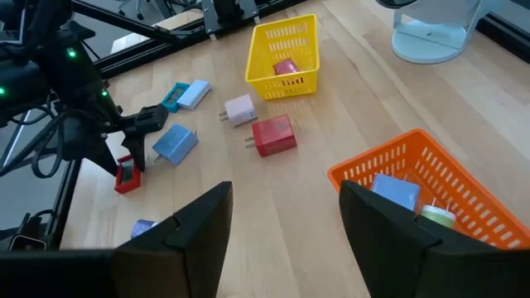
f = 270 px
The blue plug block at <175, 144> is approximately two inches in width.
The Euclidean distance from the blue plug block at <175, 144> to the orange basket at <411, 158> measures thirteen inches.
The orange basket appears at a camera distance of twelve inches.
